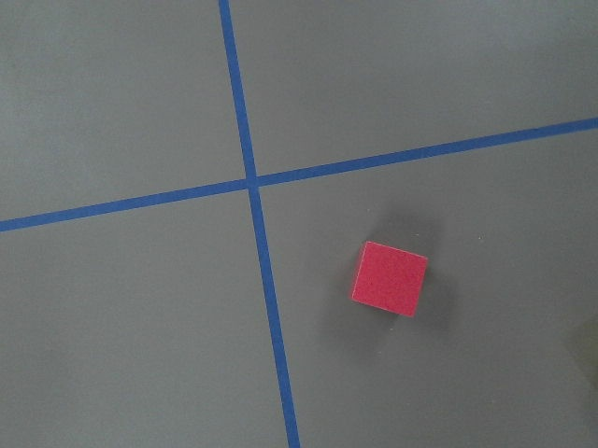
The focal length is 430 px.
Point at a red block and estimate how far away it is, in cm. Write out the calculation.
Pixel: (389, 274)
Edge pixels: (356, 270), (420, 287)
Apparent size = √((420 - 356)² + (287 - 270)²) = 66 px
Physical size ≈ 5.2 cm
Distance from the camera = focal length × physical size / apparent size = 430 × 5.2 / 66 = 33.9 cm
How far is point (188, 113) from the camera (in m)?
0.42
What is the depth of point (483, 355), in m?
0.39
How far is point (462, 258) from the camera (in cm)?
39.6
